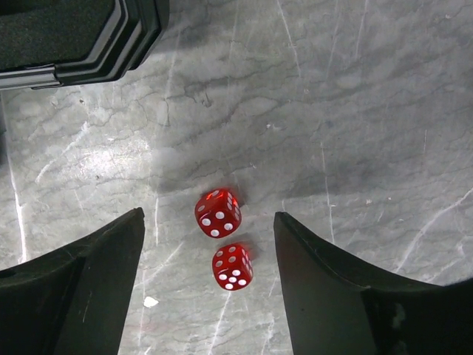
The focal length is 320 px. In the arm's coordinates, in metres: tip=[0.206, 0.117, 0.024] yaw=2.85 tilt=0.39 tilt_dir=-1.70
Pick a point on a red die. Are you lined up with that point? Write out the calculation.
Red die: pixel (217, 211)
Going straight down, the gripper lands at: (208, 213)
Gap right in the image ≈ 0.004 m
Gap up in the image ≈ 0.000 m
Image right, in the arm's axes = (cos(yaw), sin(yaw)) = (cos(2.85), sin(2.85)) = (-0.958, 0.287)
Image up, in the arm's axes = (-sin(yaw), cos(yaw)) = (-0.287, -0.958)
Move = gap right * image right + gap up * image up = 0.004 * (-0.958, 0.287) + 0.000 * (-0.287, -0.958) = (-0.004, 0.001) m
Target = tip + move = (0.206, 0.117) + (-0.004, 0.001) = (0.202, 0.118) m
Length of the move = sqrt((-0.004)^2 + 0.001^2) = 0.004 m
Lined up (within 0.02 m)? 0.004 < 0.02, so yes
